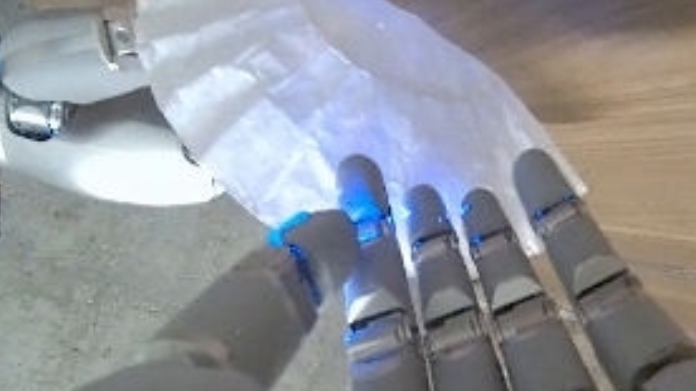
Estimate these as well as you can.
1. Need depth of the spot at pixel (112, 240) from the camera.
0.879 m.
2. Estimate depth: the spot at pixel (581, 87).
0.241 m.
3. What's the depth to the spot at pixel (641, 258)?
0.437 m.
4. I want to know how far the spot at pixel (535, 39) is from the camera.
0.227 m.
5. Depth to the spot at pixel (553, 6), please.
0.202 m.
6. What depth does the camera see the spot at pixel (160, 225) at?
0.901 m.
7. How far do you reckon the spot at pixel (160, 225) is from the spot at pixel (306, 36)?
0.773 m.
